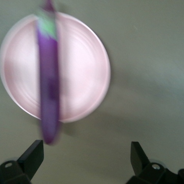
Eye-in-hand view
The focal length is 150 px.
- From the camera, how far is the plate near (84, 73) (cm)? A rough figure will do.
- Roughly 29 centimeters.
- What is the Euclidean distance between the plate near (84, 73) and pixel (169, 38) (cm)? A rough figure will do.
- roughly 18 centimeters
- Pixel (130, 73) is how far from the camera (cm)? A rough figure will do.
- Somewhere near 30 centimeters.
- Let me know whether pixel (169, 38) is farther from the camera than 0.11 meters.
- Yes.
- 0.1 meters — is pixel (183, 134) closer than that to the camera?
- No.
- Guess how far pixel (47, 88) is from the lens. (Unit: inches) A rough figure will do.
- The camera is 10 inches from pixel (47, 88).
